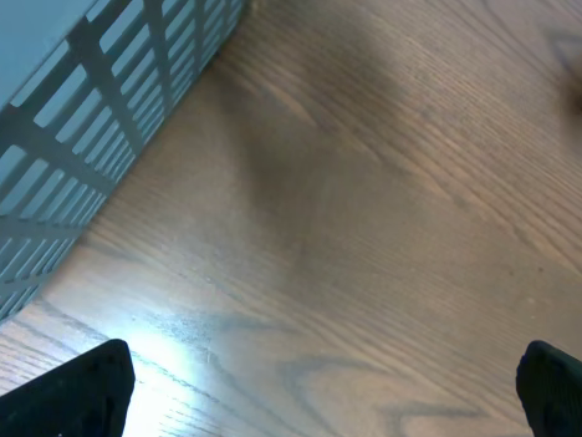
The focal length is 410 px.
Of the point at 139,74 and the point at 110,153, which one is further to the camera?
the point at 110,153

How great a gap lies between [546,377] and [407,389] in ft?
1.098

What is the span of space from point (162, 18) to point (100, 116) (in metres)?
0.058

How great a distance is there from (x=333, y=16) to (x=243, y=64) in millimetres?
108

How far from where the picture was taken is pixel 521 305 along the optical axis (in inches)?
16.15

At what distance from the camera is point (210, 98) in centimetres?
37.7

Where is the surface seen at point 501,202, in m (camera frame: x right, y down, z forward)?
(0.227, -0.018, 0.417)

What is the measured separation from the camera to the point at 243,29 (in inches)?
15.28

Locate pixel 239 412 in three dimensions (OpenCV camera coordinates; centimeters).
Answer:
(-4.4, 16.9, 35.5)

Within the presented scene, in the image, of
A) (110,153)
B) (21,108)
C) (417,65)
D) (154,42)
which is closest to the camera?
(21,108)

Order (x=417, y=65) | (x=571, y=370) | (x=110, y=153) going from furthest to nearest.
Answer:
(x=417, y=65) → (x=110, y=153) → (x=571, y=370)

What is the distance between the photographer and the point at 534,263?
41.7 centimetres

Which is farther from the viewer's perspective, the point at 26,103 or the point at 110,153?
the point at 110,153

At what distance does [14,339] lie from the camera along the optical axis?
1.091 feet

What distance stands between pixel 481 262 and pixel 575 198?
0.145 m

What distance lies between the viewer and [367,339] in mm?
380

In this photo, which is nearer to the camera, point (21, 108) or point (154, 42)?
point (21, 108)

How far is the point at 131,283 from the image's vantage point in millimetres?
350

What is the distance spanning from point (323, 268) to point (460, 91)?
0.242 m

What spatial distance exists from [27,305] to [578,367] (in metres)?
0.375

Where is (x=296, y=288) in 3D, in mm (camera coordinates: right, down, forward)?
(6, 64, 373)

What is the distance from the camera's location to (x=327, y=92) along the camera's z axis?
39.6 centimetres

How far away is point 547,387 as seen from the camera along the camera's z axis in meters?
0.079
